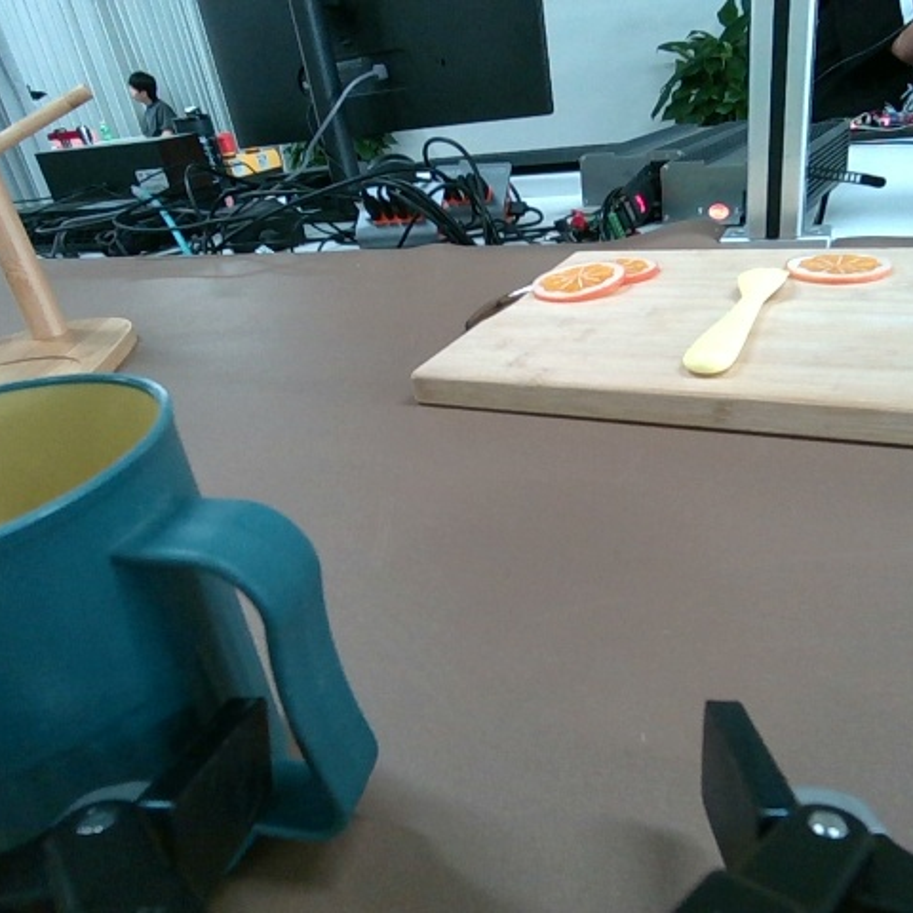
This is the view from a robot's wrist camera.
Q: in the gripper frame, how should the end effector translate to align with the small dark teal mug at x=84, y=638, in inches?

2.5 inches left, then 1.5 inches up

